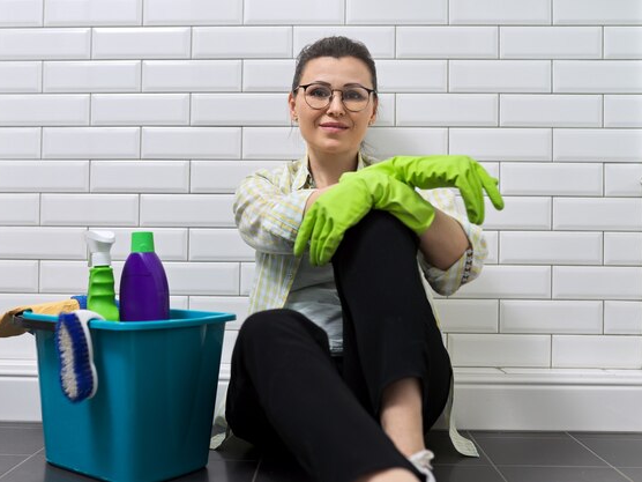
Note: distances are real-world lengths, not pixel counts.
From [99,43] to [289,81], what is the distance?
0.51 meters

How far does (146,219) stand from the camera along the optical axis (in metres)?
1.63

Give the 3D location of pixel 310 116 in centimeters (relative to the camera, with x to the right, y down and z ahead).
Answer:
(-2, -26, 131)

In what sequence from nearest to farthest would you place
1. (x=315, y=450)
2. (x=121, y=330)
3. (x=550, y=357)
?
1. (x=315, y=450)
2. (x=121, y=330)
3. (x=550, y=357)

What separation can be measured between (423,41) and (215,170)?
2.08ft

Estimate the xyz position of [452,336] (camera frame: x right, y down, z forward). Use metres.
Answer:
(0.34, 0.25, 1.61)

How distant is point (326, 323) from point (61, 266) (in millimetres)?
791

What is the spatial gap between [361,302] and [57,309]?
66 centimetres

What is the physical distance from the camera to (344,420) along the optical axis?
82 cm

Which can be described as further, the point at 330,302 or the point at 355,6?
the point at 355,6

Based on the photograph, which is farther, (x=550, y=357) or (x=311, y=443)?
(x=550, y=357)

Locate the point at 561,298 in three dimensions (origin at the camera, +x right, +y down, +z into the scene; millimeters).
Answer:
(617, 148, 1616)

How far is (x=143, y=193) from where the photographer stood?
1634 millimetres

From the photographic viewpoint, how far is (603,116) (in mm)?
1624

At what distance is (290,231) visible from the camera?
112 centimetres

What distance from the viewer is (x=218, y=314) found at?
1208mm

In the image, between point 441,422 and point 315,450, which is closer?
point 315,450

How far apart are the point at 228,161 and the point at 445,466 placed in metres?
0.90

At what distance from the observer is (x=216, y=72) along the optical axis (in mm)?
1626

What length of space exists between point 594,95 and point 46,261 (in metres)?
1.49

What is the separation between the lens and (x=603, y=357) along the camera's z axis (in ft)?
5.31

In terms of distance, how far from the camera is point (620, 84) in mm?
1629

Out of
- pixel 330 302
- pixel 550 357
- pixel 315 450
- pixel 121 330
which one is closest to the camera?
pixel 315 450
